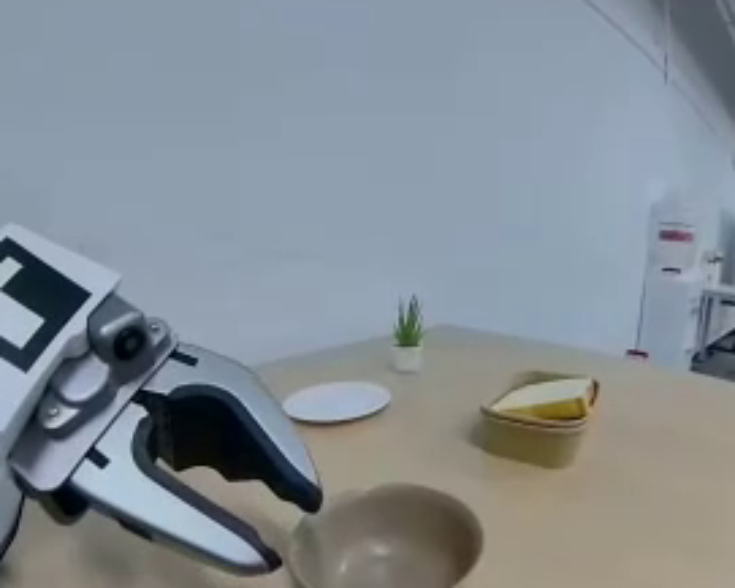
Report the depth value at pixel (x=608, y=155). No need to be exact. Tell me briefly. Pixel (x=608, y=155) appears at a camera distance of 188 cm.
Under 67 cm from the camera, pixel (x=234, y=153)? no
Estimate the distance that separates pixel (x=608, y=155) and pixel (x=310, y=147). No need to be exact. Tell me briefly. A string stretched from pixel (x=608, y=155) to pixel (x=310, y=147) would measure 160 cm.
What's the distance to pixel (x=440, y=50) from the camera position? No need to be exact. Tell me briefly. The depth of pixel (x=440, y=50) is 122 cm.
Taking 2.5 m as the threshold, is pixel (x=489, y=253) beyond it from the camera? no
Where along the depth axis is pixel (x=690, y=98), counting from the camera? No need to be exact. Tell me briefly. From where the picture was taken, pixel (x=690, y=98) is about 268 cm away.
